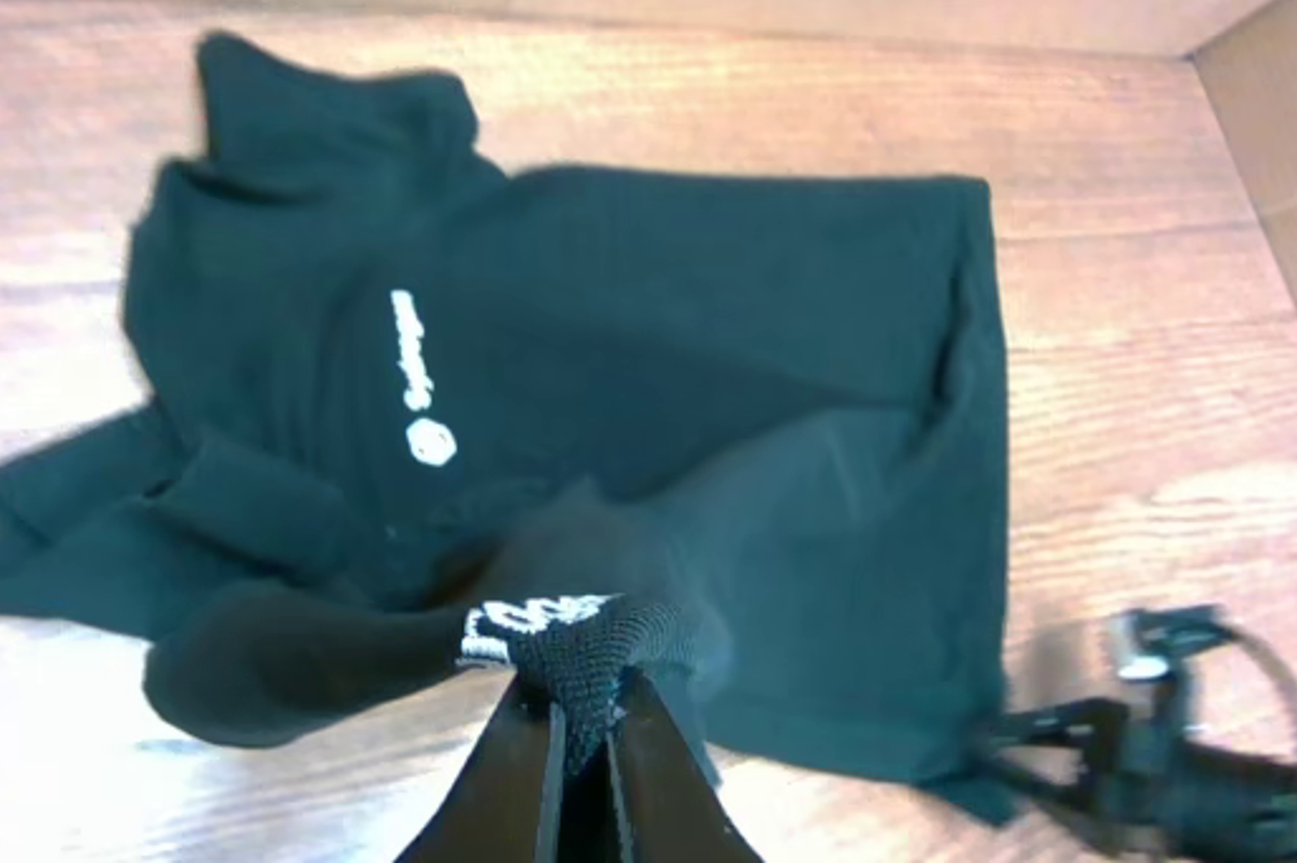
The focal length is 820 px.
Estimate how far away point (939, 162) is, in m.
0.61
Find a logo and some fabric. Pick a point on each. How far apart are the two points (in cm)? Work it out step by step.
Logo: at (430, 442), depth ~ 42.6 cm
Fabric: at (566, 382), depth ~ 46.1 cm
Offset in the image plane ~ 7.7 cm
Depth offset = 46.1 - 42.6 = 3.5 cm
Total distance = sqrt(offset in the image plane**2 + depth offset**2) = sqrt(7.7**2 + 3.5**2) = 8.5 cm
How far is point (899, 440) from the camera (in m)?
0.53
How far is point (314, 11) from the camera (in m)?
0.47
